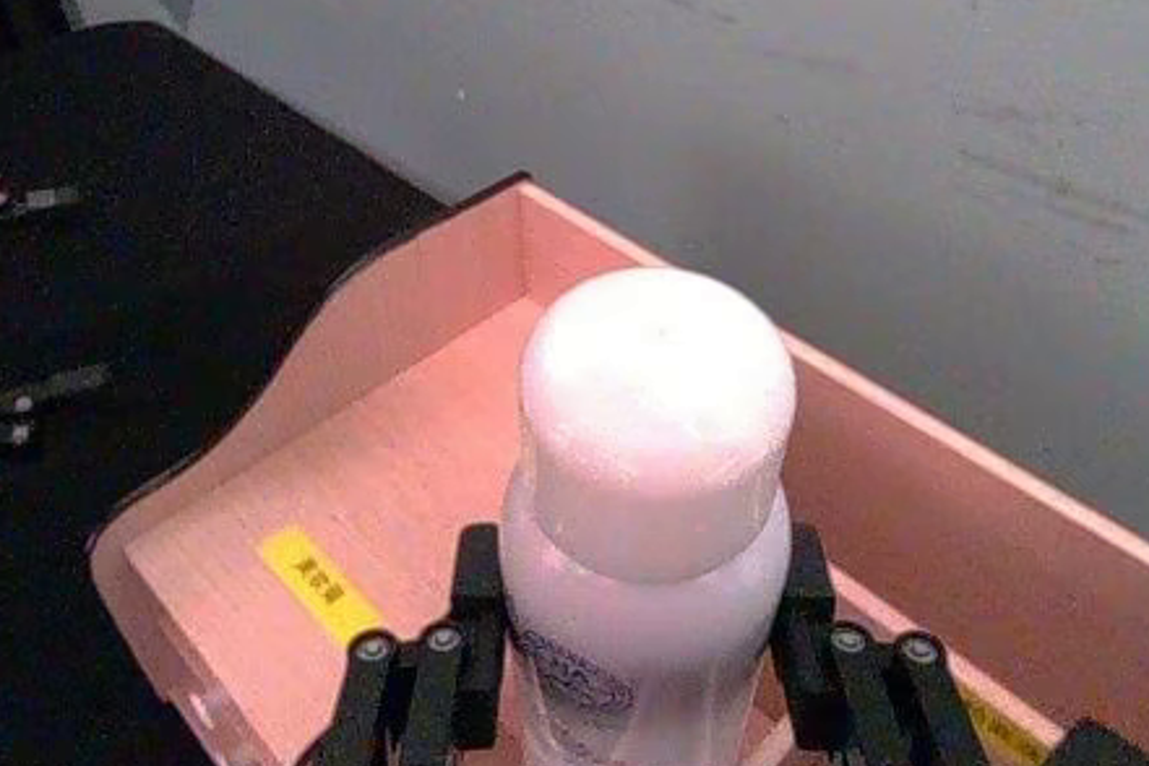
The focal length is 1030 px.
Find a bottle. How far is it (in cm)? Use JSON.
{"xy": [644, 540], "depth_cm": 12.0}
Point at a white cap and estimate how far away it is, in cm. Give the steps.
Location: (657, 376)
Edges: (657, 269), (657, 579)
Apparent span = 579 - 269 = 310 px
Real span ~ 3.8 cm
Distance = focal length * real span / apparent span = 1030 * 3.8 / 310 = 12.6 cm
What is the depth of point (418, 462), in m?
0.35
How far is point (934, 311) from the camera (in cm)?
39.3
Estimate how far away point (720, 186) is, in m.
0.45
